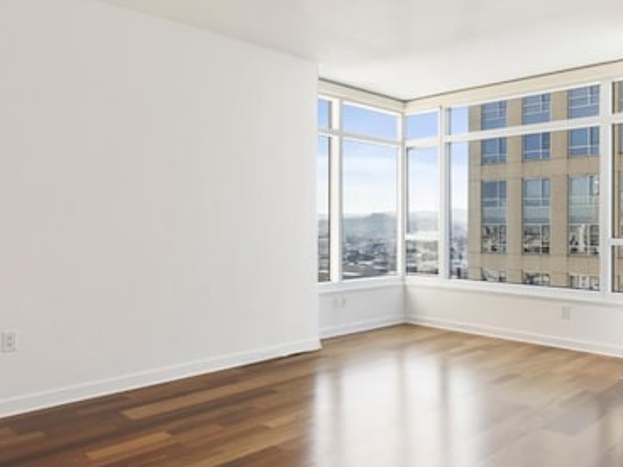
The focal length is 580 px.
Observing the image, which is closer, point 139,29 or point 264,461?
point 264,461

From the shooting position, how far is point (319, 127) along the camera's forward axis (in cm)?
605

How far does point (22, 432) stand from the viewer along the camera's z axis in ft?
11.4

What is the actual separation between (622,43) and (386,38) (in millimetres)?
1938

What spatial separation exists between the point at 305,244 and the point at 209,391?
1738 millimetres

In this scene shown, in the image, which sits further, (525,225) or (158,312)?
(525,225)

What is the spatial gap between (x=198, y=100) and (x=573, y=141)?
11.6 ft

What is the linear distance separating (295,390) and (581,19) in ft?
11.1

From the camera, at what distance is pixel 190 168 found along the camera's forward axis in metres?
4.62

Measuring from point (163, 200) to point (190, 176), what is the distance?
11.7 inches

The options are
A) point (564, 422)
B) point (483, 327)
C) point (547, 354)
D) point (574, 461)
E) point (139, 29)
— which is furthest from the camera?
point (483, 327)

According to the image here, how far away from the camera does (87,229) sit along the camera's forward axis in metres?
4.08

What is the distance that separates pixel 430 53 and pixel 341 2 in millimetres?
1380

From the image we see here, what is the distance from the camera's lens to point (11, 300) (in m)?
3.76

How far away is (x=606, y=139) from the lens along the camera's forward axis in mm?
5238

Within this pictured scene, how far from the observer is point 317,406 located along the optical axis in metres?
3.85

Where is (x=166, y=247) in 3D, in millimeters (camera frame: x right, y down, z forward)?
(-1074, 106, 4502)

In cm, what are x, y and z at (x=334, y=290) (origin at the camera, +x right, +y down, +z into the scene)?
(25, 60, 619)

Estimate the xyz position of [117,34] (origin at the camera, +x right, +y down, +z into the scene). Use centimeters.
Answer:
(-134, -139, 417)

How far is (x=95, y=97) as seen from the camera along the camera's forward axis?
4086mm

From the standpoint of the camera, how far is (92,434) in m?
3.44

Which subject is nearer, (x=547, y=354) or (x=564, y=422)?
(x=564, y=422)

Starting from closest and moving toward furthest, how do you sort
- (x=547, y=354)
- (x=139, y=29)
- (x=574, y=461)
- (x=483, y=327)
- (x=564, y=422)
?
(x=574, y=461), (x=564, y=422), (x=139, y=29), (x=547, y=354), (x=483, y=327)
